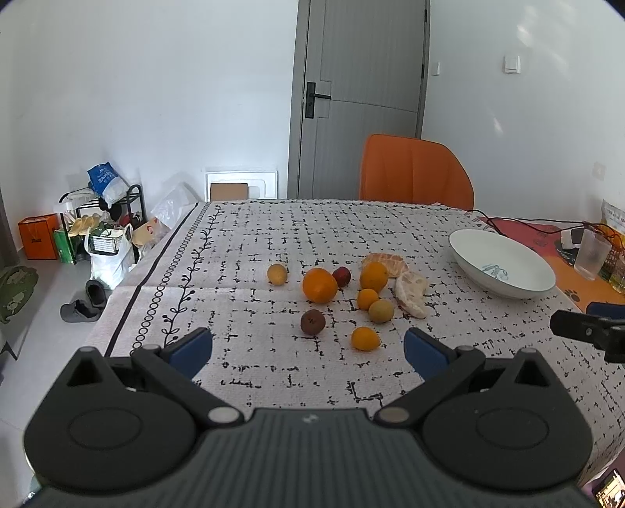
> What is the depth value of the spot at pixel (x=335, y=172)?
Roughly 185.8 centimeters.
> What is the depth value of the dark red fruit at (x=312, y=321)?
Roughly 28.5 centimeters.
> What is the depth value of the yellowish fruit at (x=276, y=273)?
Roughly 35.9 centimeters.
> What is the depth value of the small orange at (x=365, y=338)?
Roughly 26.9 centimeters.
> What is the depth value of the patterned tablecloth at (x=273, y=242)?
Roughly 46.0 centimeters.
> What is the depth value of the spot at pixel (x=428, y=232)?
Roughly 54.7 centimeters.
